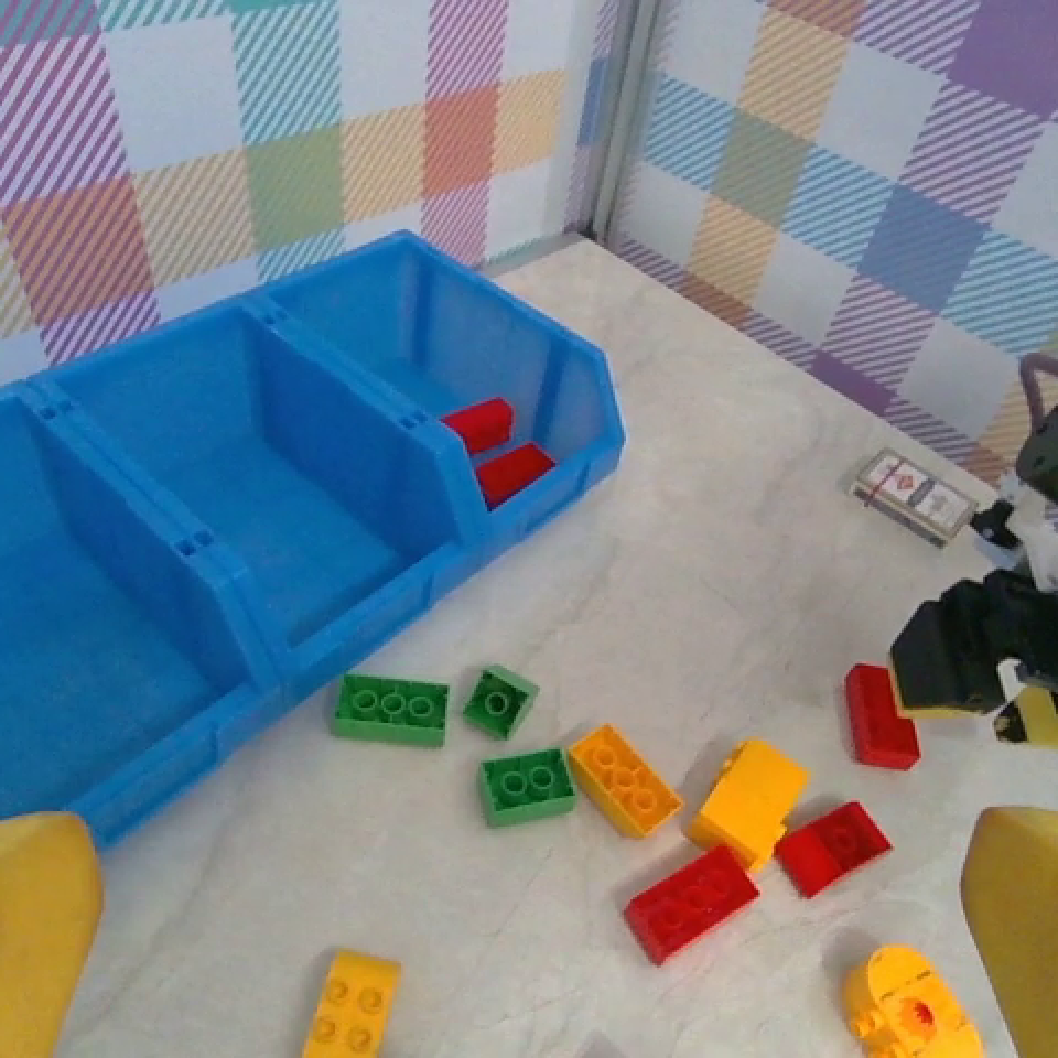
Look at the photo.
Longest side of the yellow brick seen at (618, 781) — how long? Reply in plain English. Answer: Roughly 6.3 centimetres at its longest.
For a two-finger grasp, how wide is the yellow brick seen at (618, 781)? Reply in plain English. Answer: 3.6 centimetres wide.
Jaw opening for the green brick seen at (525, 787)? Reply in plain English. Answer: I'd put it at 3.5 centimetres.
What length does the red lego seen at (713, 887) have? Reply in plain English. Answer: My estimate is 6.6 centimetres.
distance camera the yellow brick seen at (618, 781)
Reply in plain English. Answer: I'd say 49.2 centimetres.
